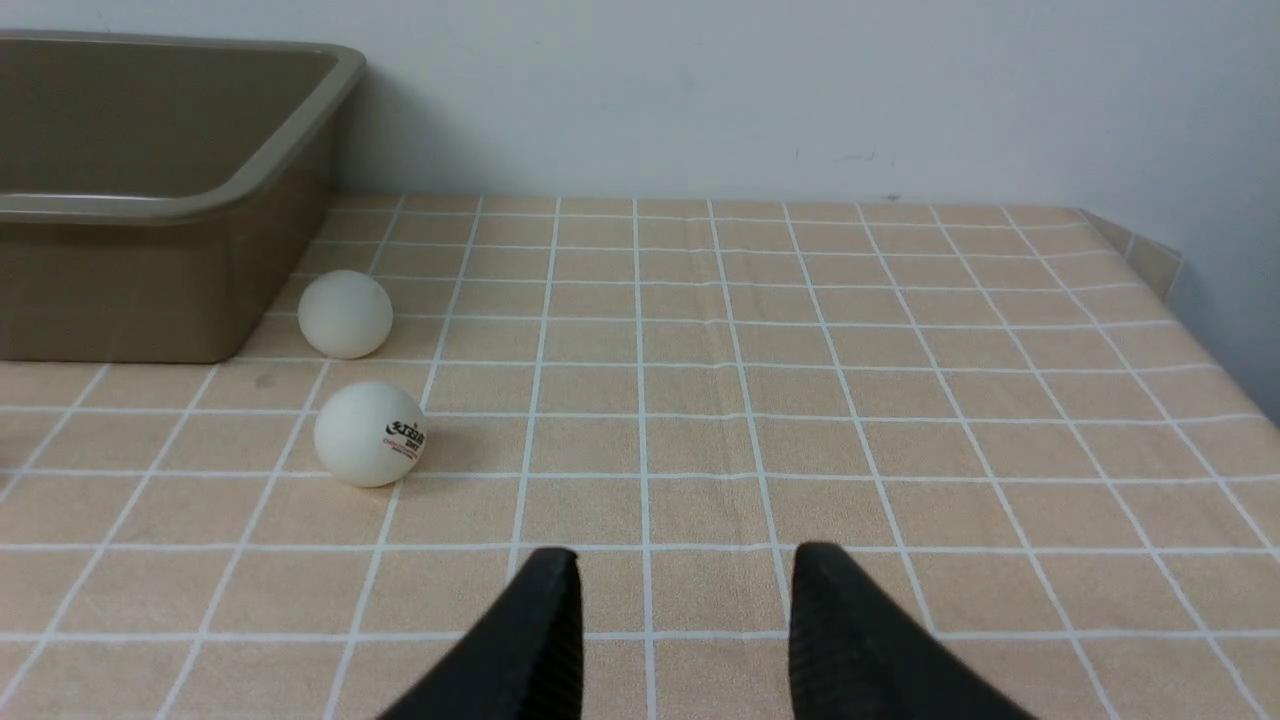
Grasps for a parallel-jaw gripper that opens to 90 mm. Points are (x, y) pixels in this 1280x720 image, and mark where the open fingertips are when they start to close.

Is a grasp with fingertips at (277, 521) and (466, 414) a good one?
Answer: Yes

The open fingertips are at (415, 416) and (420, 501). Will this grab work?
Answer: Yes

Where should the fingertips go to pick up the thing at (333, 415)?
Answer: [[293, 464], [456, 450]]

